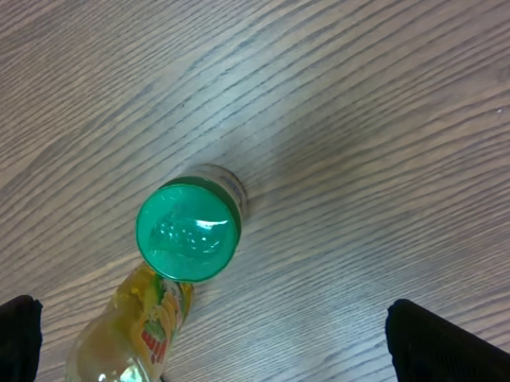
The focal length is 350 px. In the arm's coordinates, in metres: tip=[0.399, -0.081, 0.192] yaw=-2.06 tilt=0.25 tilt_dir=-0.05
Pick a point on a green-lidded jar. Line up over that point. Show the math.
Green-lidded jar: pixel (193, 212)
Going straight down, the gripper lands at: (248, 183)
Offset right in the picture ≈ -0.030 m
Offset up in the picture ≈ -0.003 m
Picture right, in the arm's axes = (cos(yaw), sin(yaw)) = (cos(-2.06), sin(-2.06)) = (-0.470, -0.883)
Picture up, in the arm's axes = (-sin(yaw), cos(yaw)) = (0.883, -0.470)
Move = offset right × picture right + offset up × picture up = -0.030 × (-0.470, -0.883) + (-0.003) × (0.883, -0.470) = (0.011, 0.028) m
New position = tip + move = (0.399, -0.081) + (0.011, 0.028) = (0.410, -0.053) m
Distance to move = √(0.011² + 0.028²) = 0.030 m
Lined up to begin with (within 0.02 m)? 0.030 ≥ 0.02, so no
